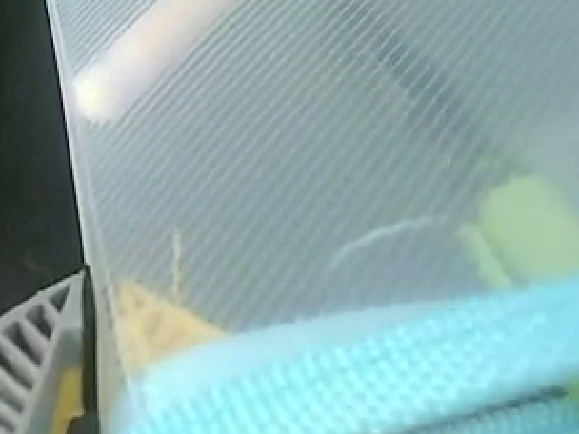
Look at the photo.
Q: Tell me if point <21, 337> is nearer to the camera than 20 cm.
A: Yes.
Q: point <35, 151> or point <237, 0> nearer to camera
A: Point <237, 0>.
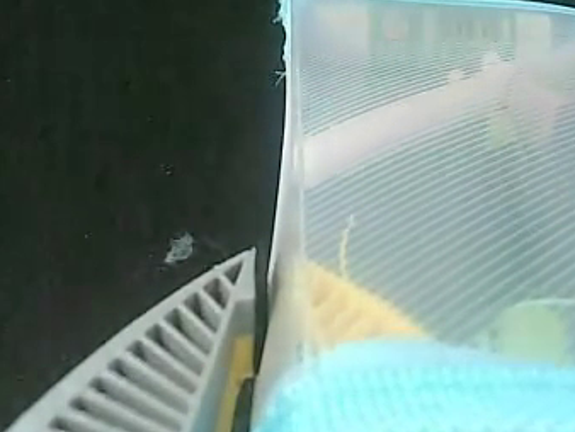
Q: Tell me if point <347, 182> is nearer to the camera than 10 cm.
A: No.
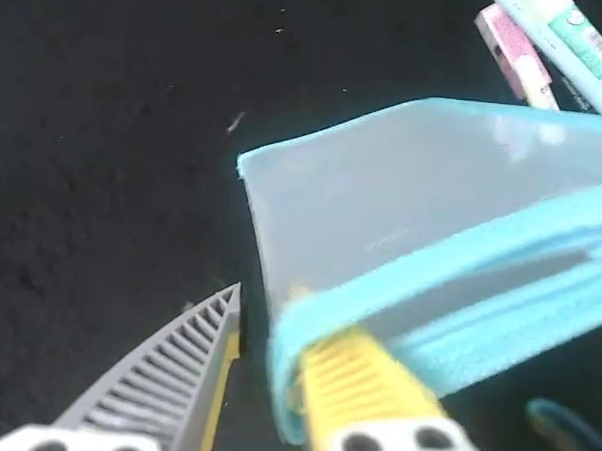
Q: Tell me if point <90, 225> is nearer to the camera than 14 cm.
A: No.
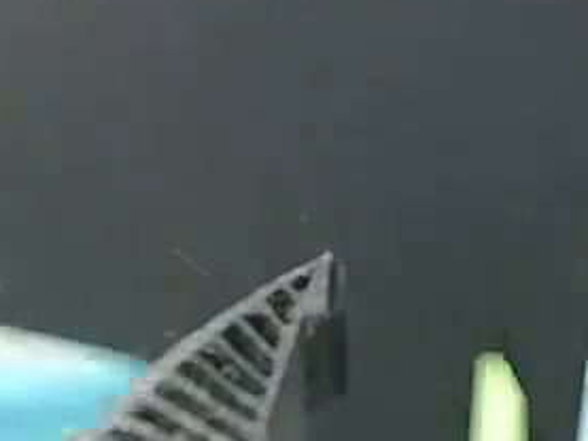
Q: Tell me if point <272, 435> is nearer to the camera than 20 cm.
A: Yes.
